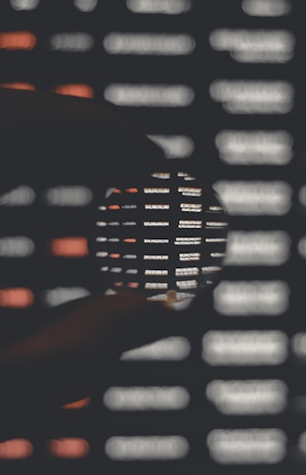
the round magnifying lens at pixel <160, 237> width across:
49 millimeters
the round magnifying lens at pixel <160, 237> depth estimate:
343 millimeters
